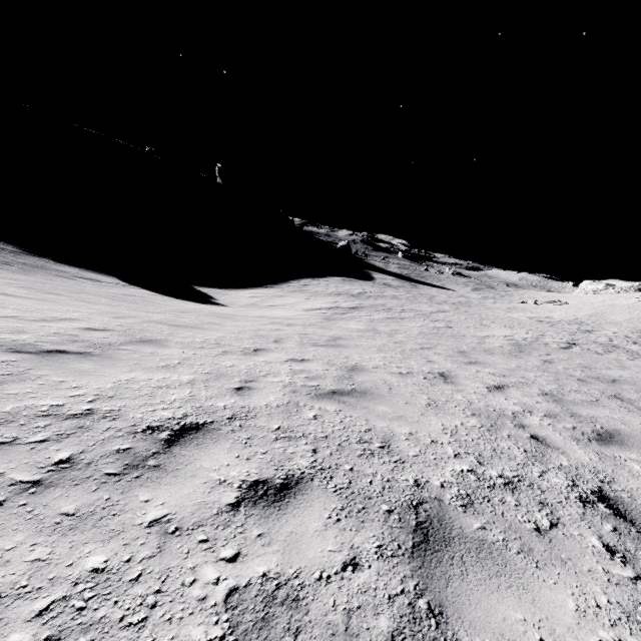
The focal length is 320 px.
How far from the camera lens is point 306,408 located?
4008 mm

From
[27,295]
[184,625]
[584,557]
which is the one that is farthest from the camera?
[27,295]

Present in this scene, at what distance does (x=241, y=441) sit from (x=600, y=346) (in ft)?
66.8

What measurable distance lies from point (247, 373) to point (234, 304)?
53.3 ft

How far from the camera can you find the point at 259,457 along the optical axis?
2.79 meters

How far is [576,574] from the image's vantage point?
2148 millimetres

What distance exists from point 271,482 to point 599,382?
397 inches

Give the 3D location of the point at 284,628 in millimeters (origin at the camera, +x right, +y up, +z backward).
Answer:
(-166, -1434, -1492)

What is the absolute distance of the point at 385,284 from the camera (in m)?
50.8

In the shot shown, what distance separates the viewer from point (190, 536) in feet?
6.19

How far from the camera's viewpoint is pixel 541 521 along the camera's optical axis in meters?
2.64

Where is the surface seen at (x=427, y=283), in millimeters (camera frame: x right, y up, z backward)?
(20333, 6969, -61094)

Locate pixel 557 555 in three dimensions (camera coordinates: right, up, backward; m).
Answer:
(1.69, -1.68, -2.29)

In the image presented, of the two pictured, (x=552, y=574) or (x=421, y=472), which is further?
(x=421, y=472)

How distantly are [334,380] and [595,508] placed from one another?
3426mm

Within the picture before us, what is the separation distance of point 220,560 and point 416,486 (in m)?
1.73

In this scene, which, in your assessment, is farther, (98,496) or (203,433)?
(203,433)

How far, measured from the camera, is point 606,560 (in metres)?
2.33

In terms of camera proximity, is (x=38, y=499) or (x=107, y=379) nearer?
(x=38, y=499)

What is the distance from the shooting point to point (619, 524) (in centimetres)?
280

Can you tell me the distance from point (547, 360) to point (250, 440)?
11713mm

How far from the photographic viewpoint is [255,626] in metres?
1.48

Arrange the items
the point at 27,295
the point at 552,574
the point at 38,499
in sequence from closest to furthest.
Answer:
1. the point at 38,499
2. the point at 552,574
3. the point at 27,295
